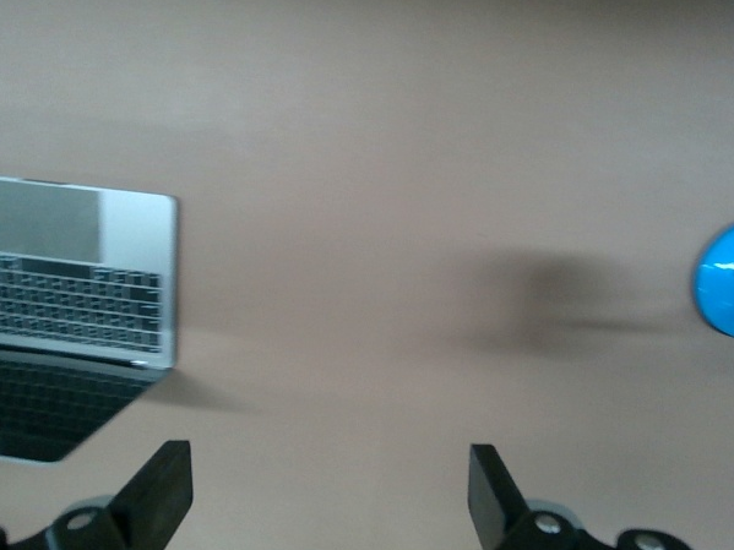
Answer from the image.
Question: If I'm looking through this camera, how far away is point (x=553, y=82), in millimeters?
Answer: 489 mm.

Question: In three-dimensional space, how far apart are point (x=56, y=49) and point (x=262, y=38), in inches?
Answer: 8.9 in.

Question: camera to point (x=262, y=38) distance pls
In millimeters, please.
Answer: 494 mm.

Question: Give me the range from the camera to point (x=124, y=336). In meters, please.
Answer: 0.571 m.

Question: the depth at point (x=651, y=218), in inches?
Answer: 20.2 in.

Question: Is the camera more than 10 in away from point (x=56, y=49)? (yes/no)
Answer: Yes.

